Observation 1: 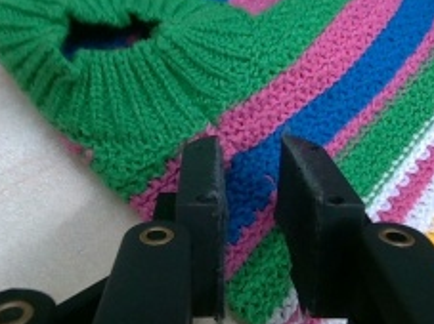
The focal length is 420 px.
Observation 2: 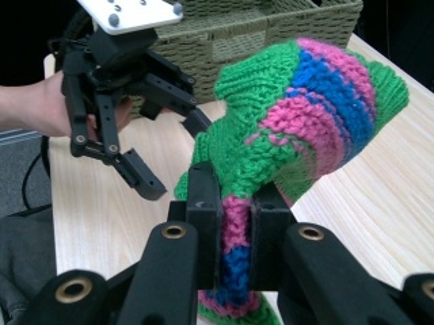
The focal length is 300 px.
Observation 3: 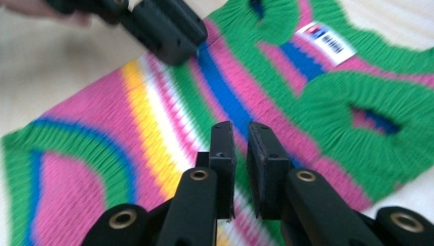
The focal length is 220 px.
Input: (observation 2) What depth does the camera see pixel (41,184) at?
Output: 119.1 cm
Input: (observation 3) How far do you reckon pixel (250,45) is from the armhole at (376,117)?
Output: 8.3 cm
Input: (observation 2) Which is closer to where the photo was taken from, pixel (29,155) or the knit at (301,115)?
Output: the knit at (301,115)
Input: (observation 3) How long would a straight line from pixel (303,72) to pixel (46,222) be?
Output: 17.7 cm
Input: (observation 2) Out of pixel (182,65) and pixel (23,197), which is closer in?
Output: pixel (182,65)
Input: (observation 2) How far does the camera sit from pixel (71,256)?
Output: 31.0 cm
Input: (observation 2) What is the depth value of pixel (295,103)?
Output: 8.4 cm
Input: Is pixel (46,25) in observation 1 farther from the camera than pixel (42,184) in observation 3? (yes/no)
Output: no
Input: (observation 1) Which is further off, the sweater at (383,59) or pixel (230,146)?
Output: the sweater at (383,59)
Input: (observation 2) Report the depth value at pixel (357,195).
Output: 37.2 cm
